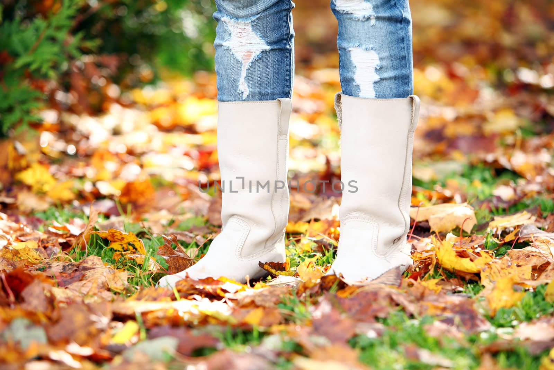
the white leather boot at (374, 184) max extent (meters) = 0.33
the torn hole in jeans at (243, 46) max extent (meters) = 0.14
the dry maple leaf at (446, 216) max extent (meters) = 0.14
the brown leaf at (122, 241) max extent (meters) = 0.11
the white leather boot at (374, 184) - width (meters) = 0.13
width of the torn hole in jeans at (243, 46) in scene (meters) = 0.08
